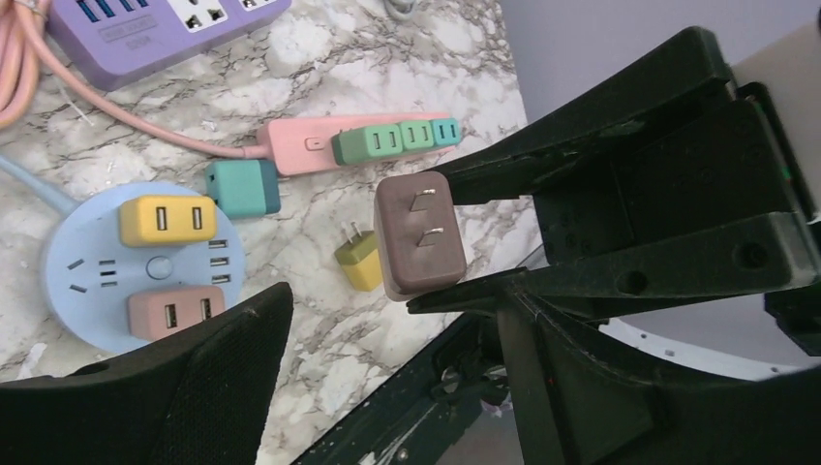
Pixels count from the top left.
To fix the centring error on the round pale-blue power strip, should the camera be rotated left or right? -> left
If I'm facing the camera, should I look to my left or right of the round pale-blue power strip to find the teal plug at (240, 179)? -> left
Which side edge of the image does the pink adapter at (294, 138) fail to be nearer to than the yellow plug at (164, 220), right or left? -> left
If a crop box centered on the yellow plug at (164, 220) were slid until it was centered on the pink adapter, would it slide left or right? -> right
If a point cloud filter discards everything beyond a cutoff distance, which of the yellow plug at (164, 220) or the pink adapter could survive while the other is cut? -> the yellow plug
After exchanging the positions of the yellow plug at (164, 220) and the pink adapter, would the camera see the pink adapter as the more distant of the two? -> no
